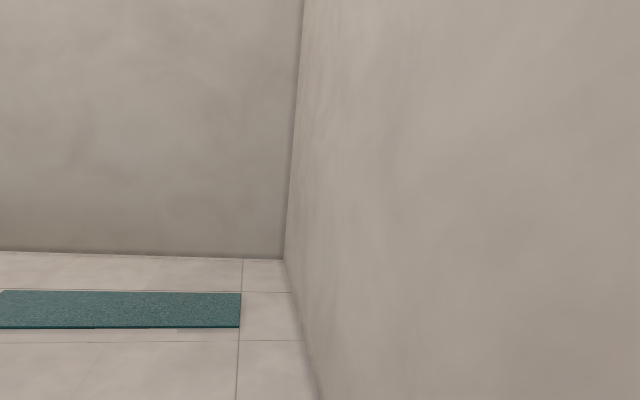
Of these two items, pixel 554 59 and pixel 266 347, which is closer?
pixel 554 59

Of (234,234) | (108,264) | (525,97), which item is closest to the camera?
(525,97)

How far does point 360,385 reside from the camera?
76.9 centimetres

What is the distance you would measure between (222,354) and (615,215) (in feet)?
4.24

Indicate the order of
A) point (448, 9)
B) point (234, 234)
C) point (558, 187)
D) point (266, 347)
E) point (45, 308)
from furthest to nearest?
point (234, 234) > point (45, 308) > point (266, 347) > point (448, 9) > point (558, 187)

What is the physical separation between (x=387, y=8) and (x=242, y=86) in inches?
60.27

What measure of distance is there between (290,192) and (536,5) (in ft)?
6.25

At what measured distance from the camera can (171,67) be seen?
2057 millimetres

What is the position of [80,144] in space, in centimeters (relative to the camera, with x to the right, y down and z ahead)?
(-131.5, -30.5, 204.2)

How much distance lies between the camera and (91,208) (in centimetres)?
210.9

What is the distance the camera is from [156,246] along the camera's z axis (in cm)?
221.1

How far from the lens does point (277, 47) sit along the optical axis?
7.020 ft

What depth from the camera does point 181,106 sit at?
2102 mm

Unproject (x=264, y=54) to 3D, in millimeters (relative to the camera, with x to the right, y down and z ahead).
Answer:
(-318, -835, 2133)

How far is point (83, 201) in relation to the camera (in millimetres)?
2095

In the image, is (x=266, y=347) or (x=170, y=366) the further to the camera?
(x=266, y=347)

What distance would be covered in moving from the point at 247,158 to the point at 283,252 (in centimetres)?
63.0

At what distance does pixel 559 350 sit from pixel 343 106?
86.4 cm

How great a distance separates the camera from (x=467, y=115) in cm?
45.0

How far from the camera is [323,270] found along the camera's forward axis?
1186mm

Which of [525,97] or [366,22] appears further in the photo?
[366,22]

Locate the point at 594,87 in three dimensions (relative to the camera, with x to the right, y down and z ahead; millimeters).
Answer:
(210, -86, 285)

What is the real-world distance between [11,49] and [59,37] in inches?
9.43
